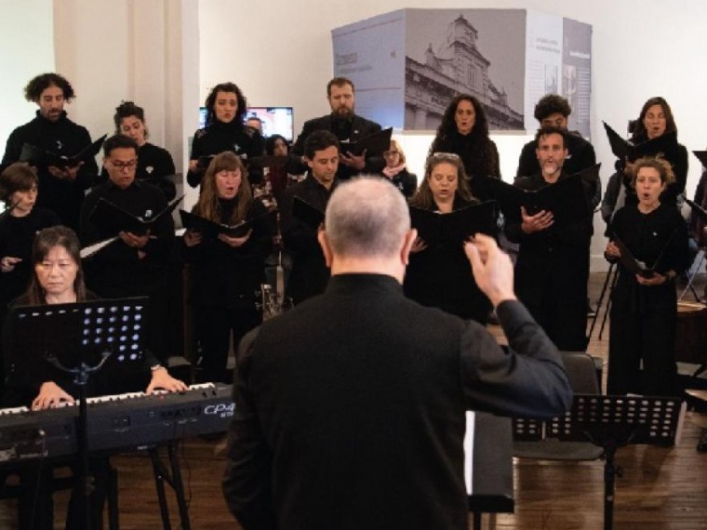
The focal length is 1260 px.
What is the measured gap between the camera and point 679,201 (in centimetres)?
856

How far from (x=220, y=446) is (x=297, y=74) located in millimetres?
8075

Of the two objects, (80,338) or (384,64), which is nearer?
(80,338)

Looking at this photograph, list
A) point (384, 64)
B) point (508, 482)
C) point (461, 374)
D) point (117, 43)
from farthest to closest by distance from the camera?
point (384, 64)
point (117, 43)
point (508, 482)
point (461, 374)

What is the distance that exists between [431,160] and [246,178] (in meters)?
0.97

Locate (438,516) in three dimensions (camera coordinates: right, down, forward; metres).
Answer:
(0.16, 0.48, 2.40)

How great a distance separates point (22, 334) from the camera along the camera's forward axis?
12.7 feet

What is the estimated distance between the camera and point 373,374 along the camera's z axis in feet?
7.74

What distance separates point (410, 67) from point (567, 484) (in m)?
7.39

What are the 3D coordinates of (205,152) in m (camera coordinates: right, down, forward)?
(-0.87, -0.66, 7.35)

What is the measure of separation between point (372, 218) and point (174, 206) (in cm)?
397

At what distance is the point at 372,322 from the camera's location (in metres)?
2.37

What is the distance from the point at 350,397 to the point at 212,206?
4.13 metres

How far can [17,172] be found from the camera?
6.13m

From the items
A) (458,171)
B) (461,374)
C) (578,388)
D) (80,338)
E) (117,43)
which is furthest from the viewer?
(117,43)

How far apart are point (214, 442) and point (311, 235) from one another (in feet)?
4.01

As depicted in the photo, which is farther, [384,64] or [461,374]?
[384,64]

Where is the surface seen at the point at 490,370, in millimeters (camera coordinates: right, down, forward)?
(255, 196, 2338)

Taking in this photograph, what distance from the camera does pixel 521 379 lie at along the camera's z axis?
2.36 m

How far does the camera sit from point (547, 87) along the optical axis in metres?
12.9

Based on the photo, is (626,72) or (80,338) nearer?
(80,338)

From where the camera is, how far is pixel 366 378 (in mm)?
2361

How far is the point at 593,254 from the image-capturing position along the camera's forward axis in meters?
13.8
